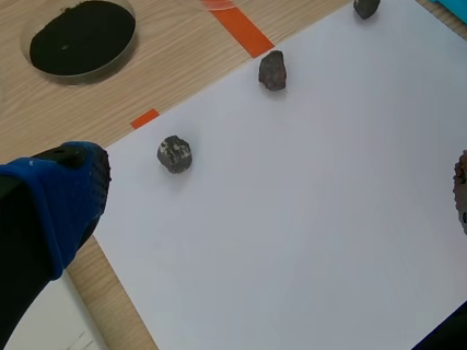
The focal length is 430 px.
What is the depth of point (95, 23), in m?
0.339
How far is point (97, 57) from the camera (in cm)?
32.3
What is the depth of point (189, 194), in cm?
27.4
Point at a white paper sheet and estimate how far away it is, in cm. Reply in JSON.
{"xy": [285, 268], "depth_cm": 25.1}
